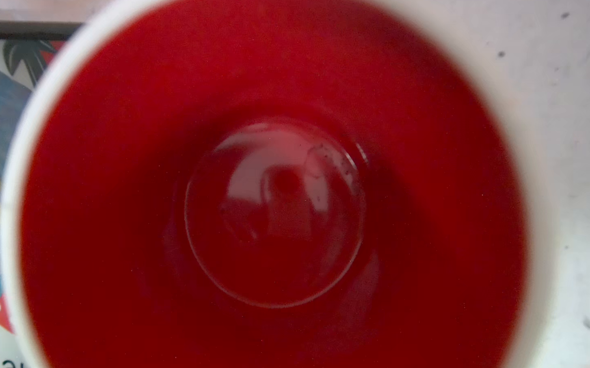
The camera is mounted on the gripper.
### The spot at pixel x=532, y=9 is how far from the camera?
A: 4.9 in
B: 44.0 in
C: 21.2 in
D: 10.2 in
A

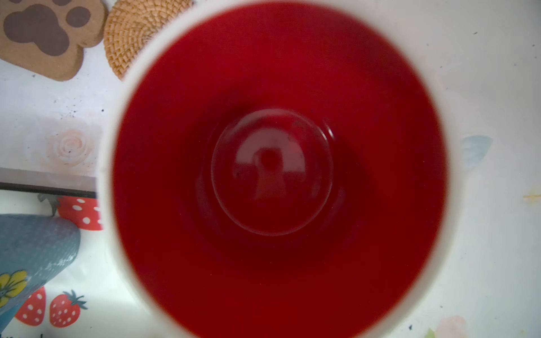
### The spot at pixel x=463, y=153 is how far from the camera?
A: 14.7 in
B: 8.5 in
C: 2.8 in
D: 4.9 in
B

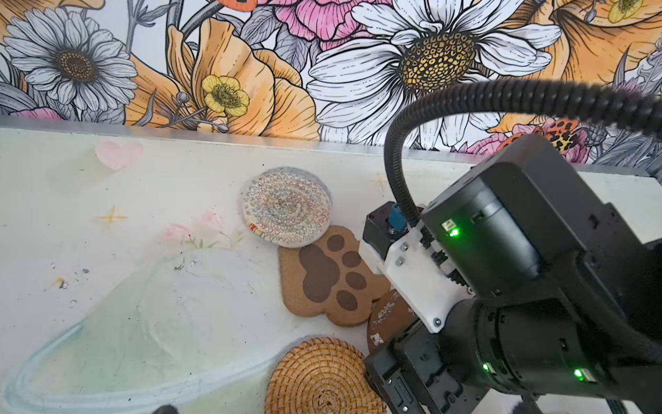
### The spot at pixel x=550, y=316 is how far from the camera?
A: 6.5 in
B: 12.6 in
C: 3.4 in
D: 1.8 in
A

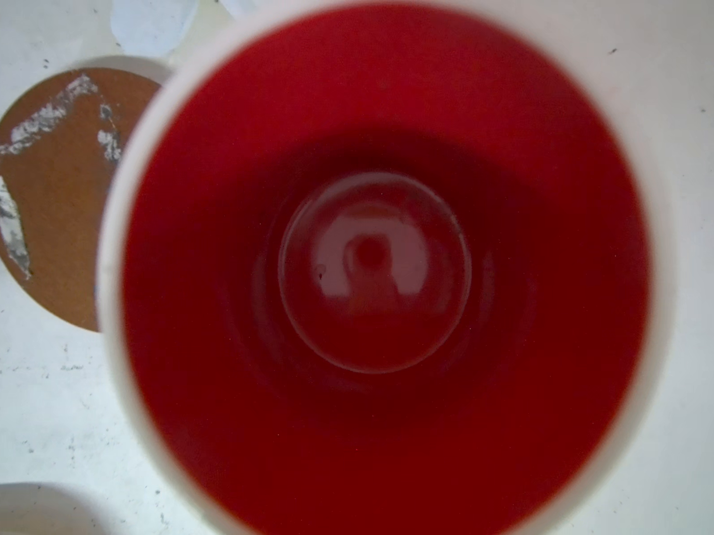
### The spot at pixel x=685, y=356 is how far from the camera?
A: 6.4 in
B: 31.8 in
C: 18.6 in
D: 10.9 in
A

